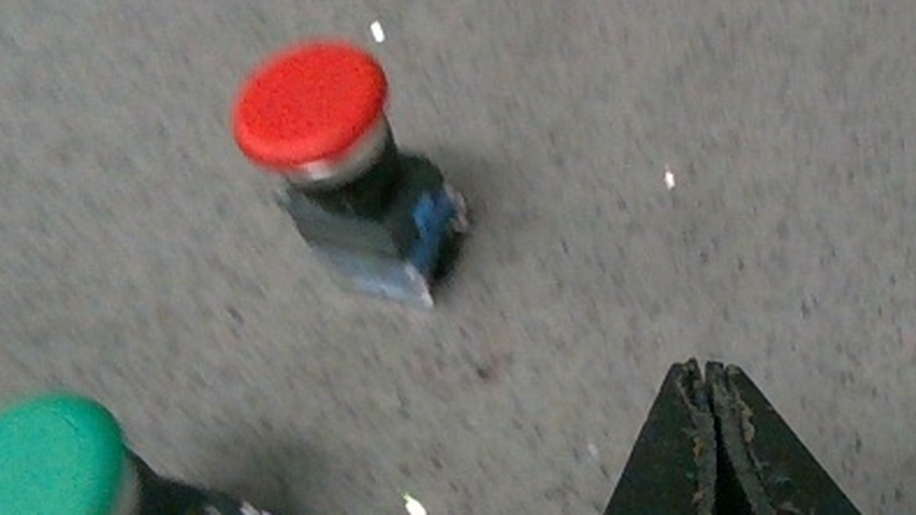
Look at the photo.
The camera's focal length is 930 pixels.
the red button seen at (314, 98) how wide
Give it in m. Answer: 0.036 m
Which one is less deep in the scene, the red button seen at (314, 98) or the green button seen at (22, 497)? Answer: the green button
